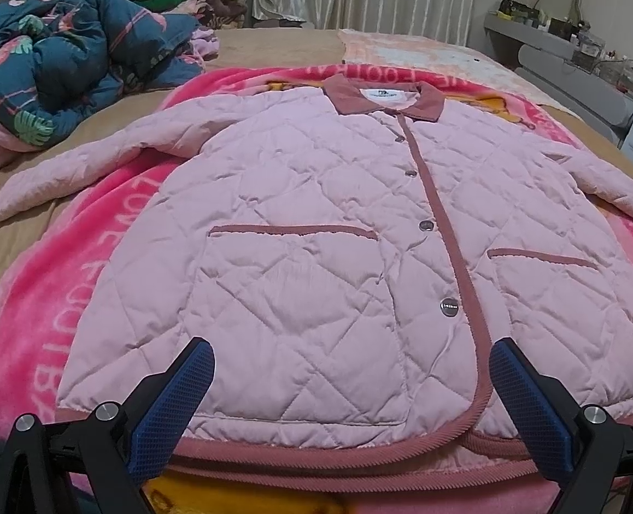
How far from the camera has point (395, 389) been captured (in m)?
0.190

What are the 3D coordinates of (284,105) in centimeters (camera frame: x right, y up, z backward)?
(-5.7, 25.1, -51.9)

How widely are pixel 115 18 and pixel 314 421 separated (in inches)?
36.81

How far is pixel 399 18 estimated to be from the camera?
7.281 feet

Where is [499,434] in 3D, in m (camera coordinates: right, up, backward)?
(0.112, -0.114, -0.168)

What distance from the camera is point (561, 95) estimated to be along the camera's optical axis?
1.440 m

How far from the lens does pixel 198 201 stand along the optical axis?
0.315 m

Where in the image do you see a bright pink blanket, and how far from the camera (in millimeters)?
(92, 253), 299 millimeters

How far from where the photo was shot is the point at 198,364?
0.103 m

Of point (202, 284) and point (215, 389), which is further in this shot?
point (202, 284)

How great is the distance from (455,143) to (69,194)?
0.588m

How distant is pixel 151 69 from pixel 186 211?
699 mm

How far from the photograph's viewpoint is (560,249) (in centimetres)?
28.3

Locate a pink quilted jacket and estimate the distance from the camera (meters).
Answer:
(327, 241), 0.267 meters

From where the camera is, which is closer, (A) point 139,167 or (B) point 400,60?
(A) point 139,167

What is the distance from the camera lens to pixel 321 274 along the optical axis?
0.242 m

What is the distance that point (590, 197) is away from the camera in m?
0.395

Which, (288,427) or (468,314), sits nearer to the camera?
(288,427)

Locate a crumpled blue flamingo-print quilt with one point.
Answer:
[48, 61]

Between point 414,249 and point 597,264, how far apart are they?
0.727ft
